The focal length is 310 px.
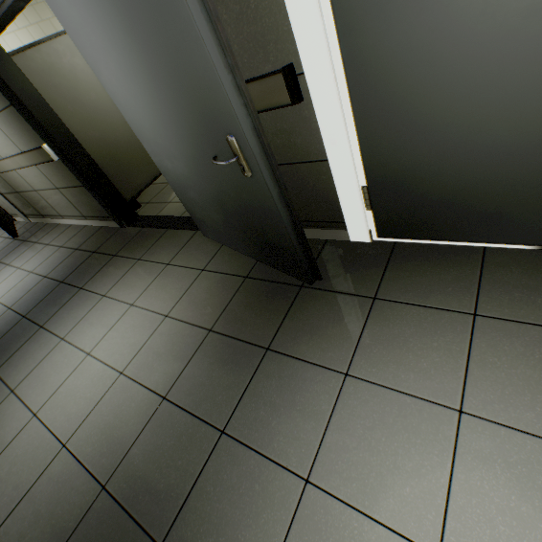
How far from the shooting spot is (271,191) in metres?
1.56

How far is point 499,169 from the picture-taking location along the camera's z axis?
143cm

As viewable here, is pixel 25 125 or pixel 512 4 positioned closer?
pixel 512 4

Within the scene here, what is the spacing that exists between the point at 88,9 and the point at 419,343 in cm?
238

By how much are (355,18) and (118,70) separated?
53.9 inches

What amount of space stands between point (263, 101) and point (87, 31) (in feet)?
3.53

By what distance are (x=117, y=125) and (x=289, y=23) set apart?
128 inches

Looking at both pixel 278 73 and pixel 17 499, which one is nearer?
pixel 278 73

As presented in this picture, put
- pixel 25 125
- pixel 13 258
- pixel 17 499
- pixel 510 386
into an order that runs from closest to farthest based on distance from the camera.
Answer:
1. pixel 510 386
2. pixel 17 499
3. pixel 25 125
4. pixel 13 258

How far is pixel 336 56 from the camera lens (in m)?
1.41

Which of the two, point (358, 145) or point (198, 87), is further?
point (358, 145)

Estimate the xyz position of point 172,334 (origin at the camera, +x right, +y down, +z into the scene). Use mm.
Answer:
(-721, 465, 2264)

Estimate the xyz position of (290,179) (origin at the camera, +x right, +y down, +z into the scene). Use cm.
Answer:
(14, -63, 210)

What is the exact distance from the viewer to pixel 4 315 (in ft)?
11.7

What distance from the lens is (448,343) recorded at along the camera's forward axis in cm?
149

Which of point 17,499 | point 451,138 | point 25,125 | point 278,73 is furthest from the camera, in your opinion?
point 25,125

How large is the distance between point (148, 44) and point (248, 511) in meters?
2.12

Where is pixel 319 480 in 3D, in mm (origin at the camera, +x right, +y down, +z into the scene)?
(204, 880, 1308)

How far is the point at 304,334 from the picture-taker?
1.84 m

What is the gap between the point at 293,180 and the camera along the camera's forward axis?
2.10 meters

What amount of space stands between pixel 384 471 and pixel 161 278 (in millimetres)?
2304

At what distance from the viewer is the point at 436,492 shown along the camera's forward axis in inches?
45.1

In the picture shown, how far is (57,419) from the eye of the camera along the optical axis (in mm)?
2109
